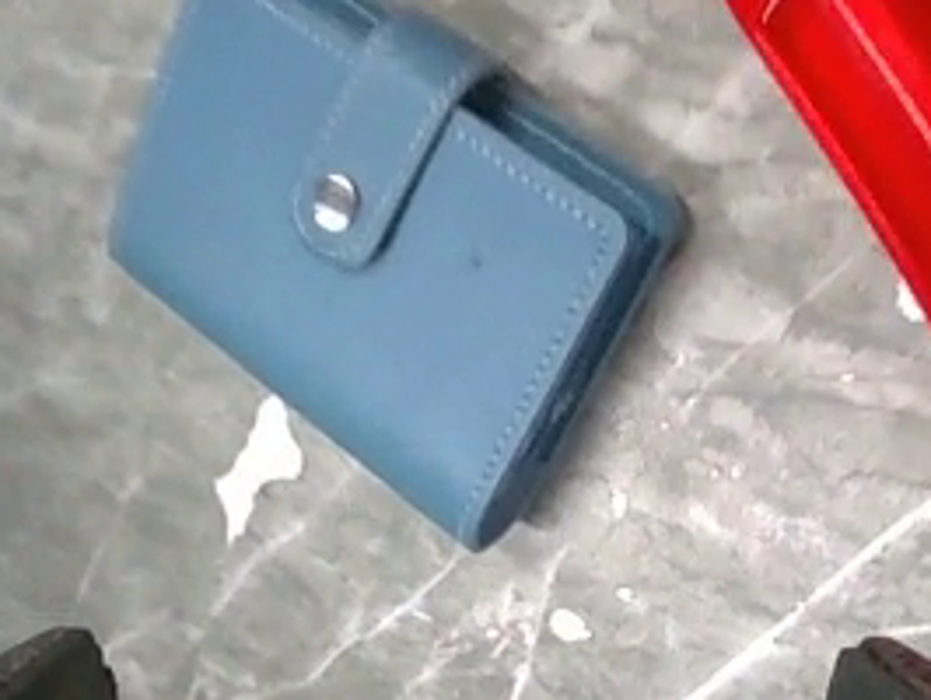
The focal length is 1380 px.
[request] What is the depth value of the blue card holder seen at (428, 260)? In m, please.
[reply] Approximately 0.247 m.
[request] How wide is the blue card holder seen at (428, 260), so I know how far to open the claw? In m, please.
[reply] Best guess: 0.106 m.
